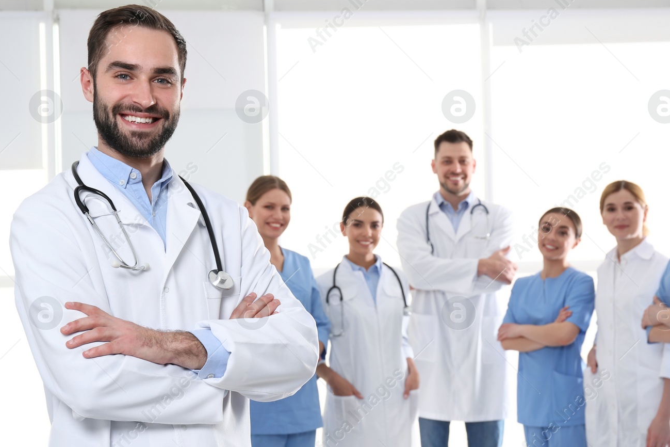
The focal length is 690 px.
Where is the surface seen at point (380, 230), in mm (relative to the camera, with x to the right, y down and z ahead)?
(207, 33, 3088)

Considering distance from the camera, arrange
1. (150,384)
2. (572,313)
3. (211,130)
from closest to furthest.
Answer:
1. (150,384)
2. (572,313)
3. (211,130)

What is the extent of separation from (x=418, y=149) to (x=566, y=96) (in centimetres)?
100

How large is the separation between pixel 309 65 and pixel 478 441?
237 cm

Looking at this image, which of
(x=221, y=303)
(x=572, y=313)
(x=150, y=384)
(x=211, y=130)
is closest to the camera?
(x=150, y=384)

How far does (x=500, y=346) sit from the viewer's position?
299 centimetres

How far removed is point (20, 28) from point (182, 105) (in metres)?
1.00

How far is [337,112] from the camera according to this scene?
163 inches

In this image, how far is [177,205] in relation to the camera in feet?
4.44

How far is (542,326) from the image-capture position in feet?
8.86

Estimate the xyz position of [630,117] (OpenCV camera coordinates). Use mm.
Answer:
(1852, -661, 4246)

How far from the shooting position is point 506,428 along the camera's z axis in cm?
407

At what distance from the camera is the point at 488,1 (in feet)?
14.0

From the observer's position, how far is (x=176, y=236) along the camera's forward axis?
1.30 m

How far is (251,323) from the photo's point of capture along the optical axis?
4.20 ft

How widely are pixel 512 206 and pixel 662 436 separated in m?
1.91

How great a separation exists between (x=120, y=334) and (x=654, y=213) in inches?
155

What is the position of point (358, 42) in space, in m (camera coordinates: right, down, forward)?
(0.14, -1.10, 4.16)

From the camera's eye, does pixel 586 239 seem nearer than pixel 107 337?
No

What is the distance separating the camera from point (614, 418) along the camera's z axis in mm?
2605

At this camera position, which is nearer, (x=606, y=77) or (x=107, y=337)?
(x=107, y=337)

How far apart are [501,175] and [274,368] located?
126 inches

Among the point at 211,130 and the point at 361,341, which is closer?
the point at 361,341
